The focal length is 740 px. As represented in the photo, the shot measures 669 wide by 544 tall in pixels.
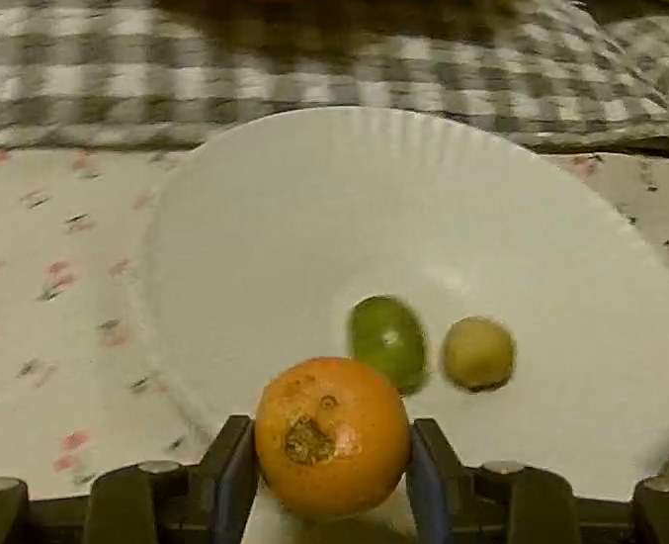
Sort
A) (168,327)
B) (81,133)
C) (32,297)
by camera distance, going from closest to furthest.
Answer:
(168,327), (32,297), (81,133)

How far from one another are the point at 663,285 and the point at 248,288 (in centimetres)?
16.9

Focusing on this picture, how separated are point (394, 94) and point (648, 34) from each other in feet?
0.997

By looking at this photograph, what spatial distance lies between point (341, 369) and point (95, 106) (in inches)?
9.07

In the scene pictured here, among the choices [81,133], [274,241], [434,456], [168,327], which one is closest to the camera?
[434,456]

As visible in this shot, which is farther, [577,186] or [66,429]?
[577,186]

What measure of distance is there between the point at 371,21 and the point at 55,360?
25.4 centimetres

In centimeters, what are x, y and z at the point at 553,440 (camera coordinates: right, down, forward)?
(7.6, 5.8, 24.3)

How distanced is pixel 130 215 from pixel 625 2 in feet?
1.584

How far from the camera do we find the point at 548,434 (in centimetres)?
24.7

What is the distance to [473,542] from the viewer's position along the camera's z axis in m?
0.104

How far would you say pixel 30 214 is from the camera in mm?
299

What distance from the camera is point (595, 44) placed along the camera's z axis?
18.23 inches

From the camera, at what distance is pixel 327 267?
0.298 m

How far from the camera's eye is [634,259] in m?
0.299

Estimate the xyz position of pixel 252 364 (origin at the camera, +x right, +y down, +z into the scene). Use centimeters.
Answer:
(-2.7, 3.1, 24.2)

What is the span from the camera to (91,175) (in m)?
0.321

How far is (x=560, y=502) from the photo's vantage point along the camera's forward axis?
3.67 inches

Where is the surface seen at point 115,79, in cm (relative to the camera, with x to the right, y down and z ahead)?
(-10.3, -9.0, 32.9)

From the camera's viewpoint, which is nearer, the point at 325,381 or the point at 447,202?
the point at 325,381

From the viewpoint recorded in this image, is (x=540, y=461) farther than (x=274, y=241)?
No

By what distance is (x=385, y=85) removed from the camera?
0.375 meters

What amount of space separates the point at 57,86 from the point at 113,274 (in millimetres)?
106
